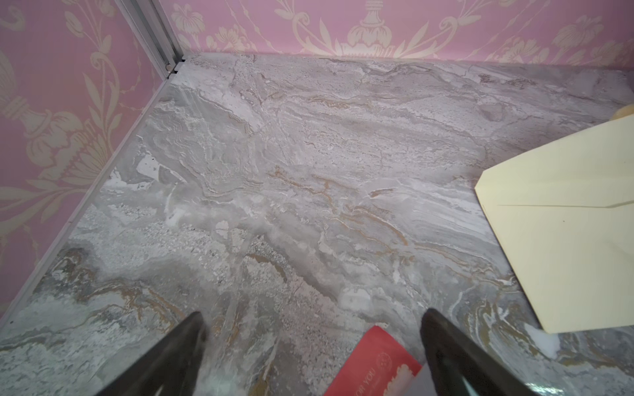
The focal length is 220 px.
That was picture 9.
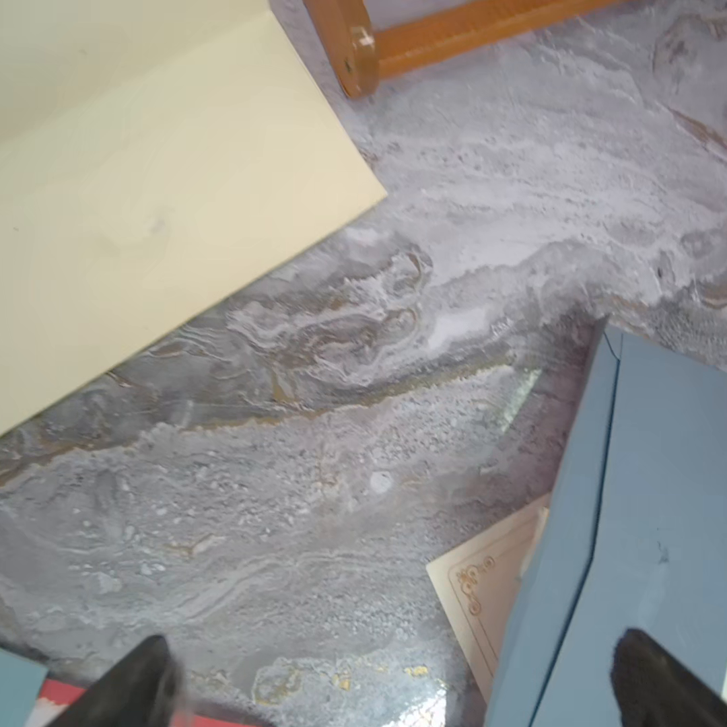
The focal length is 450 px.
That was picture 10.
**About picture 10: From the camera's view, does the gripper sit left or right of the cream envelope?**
right

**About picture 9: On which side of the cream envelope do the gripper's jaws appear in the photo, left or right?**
left

